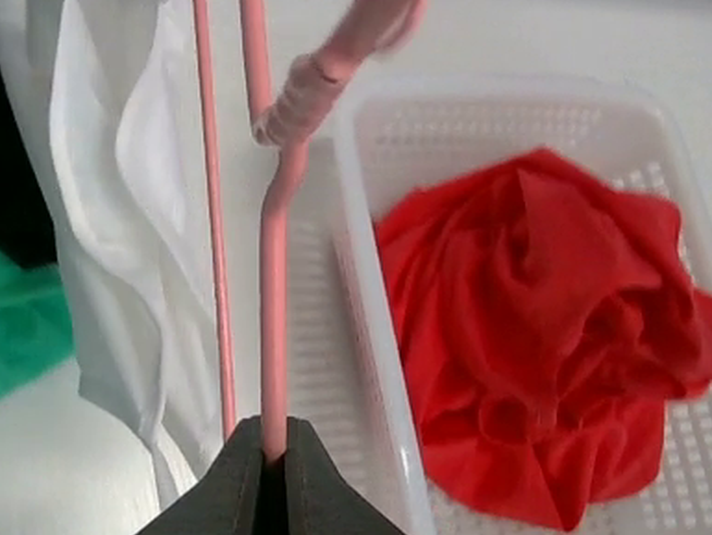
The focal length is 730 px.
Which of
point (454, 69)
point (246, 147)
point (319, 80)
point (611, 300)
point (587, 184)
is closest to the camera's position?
point (319, 80)

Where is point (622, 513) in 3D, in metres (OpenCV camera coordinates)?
(0.191, 0.177, 0.525)

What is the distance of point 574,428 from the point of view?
45.5 cm

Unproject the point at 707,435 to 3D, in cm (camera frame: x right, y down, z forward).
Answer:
(23.2, 11.2, 49.3)

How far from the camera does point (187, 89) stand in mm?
494

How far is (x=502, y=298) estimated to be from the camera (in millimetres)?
420

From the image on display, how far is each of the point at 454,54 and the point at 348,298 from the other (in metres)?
0.241

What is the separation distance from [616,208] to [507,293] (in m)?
0.079

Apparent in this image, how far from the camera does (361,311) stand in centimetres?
39.9

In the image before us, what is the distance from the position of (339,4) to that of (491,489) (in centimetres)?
37.7

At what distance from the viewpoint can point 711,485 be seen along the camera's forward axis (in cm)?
48.9

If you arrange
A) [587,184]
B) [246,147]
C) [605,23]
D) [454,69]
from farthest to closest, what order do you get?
[605,23] → [454,69] → [246,147] → [587,184]

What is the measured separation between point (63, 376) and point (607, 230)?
31.4 cm

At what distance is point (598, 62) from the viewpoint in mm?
684

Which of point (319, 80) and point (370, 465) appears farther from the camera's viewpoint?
point (370, 465)

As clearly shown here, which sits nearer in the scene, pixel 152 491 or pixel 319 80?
pixel 319 80

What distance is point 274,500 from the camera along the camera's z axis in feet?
0.372

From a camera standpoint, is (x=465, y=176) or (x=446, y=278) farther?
(x=465, y=176)

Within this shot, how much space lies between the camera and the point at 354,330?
0.488 metres

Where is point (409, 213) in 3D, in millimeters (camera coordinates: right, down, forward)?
(34, -34, 495)

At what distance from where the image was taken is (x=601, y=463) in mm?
485

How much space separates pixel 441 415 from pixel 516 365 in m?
0.060

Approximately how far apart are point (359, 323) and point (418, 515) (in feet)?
0.360
